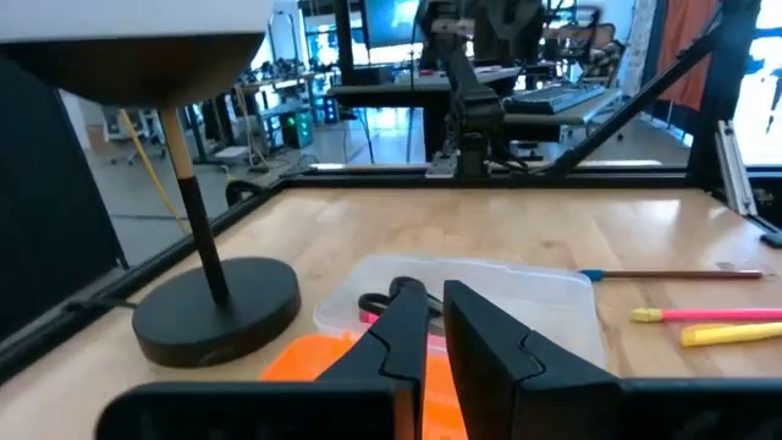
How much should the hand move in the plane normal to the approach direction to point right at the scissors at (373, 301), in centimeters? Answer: left by 3.1, down by 14.2
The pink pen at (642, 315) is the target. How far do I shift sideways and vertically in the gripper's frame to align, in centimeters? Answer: right by 20.5, down by 13.6
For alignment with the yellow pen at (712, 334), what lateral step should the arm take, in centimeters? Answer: right by 24.1
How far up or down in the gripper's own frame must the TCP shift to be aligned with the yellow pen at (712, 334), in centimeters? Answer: down by 13.2
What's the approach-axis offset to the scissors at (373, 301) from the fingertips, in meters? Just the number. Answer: 0.232
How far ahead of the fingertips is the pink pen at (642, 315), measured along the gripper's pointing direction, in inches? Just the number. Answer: 7.8
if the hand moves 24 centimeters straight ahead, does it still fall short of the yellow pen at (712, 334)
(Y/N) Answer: N
